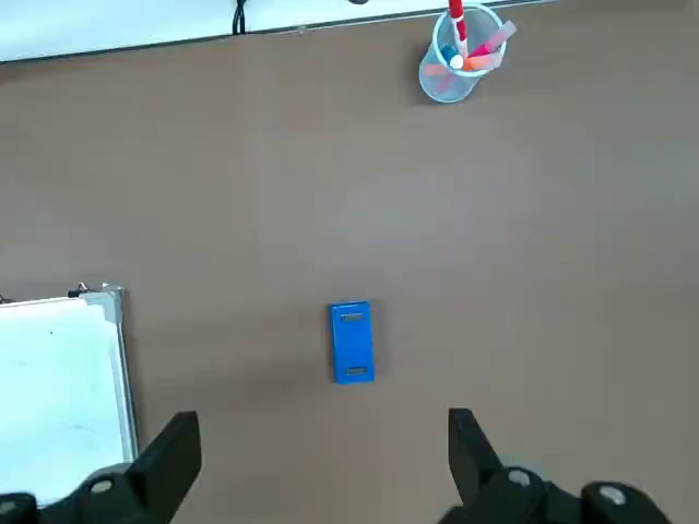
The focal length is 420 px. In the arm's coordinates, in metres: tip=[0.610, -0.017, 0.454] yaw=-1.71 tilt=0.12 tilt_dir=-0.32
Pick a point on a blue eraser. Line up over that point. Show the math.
Blue eraser: pixel (351, 317)
Where the gripper would land: (339, 307)
Error right in the picture ≈ 0.016 m
Error up in the picture ≈ -0.014 m
Picture right, in the arm's axes = (cos(yaw), sin(yaw)) = (cos(-1.71), sin(-1.71)) = (-0.139, -0.990)
Picture up, in the arm's axes = (-sin(yaw), cos(yaw)) = (0.990, -0.139)
Move = error right × picture right + error up × picture up = 0.016 × (-0.139, -0.990) + (-0.014) × (0.990, -0.139) = (-0.016, -0.014) m
Goal = tip + move = (0.610, -0.017) + (-0.016, -0.014) = (0.594, -0.031) m
Length of the move = √((-0.016)² + (-0.014)²) = 0.021 m
Lined up before the move (within 0.02 m)? 0.021 ≥ 0.02, so no
